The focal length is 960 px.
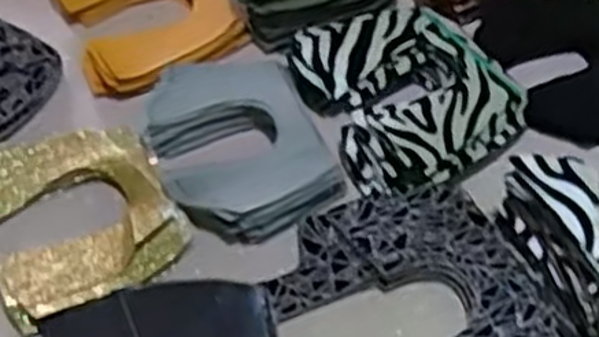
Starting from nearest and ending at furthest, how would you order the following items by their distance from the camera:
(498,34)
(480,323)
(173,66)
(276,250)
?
(480,323) < (276,250) < (173,66) < (498,34)

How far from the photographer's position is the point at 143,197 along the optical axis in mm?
708

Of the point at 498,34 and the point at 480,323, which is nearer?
the point at 480,323

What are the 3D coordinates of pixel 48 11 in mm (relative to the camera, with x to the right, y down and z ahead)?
(-220, -138, 857)

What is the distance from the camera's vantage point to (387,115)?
703mm

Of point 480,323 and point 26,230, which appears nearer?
point 480,323

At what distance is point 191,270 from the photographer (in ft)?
2.21

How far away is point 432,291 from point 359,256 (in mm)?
56

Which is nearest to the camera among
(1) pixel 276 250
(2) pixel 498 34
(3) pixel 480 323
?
(3) pixel 480 323

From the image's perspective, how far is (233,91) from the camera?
742 mm

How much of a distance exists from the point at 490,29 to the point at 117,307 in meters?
0.41

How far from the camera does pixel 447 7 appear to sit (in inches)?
33.27

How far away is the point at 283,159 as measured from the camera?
69.9cm

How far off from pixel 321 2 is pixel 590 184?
0.28 metres

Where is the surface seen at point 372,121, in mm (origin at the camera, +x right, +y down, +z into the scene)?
(54, -35, 708)

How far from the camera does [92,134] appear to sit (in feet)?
2.43

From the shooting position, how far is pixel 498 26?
0.83 meters

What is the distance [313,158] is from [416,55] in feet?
0.45

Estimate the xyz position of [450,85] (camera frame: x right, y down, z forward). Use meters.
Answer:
(0.118, -0.065, 0.743)

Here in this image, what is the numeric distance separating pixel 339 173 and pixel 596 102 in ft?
0.77

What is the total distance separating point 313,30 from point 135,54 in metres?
0.14

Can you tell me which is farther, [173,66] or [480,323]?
[173,66]

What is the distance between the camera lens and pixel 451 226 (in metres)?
0.67
